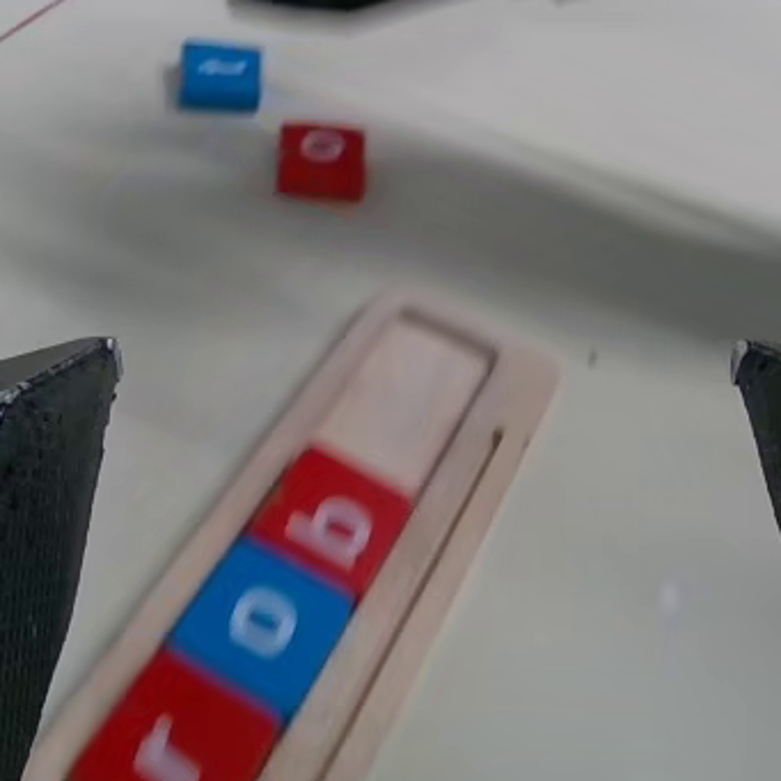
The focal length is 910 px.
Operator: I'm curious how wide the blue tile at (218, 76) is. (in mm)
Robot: around 28 mm
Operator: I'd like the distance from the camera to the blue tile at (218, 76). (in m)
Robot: around 0.327 m
